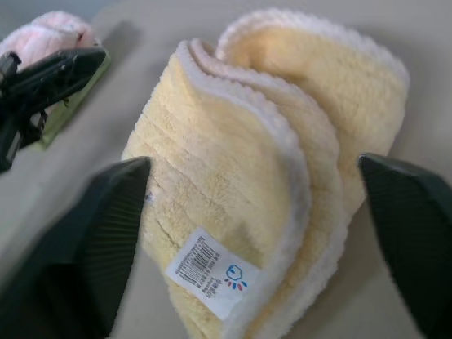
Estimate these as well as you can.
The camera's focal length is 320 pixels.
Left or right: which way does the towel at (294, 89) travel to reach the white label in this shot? Left.
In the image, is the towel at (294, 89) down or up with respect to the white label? Up.
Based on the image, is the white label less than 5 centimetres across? Yes.
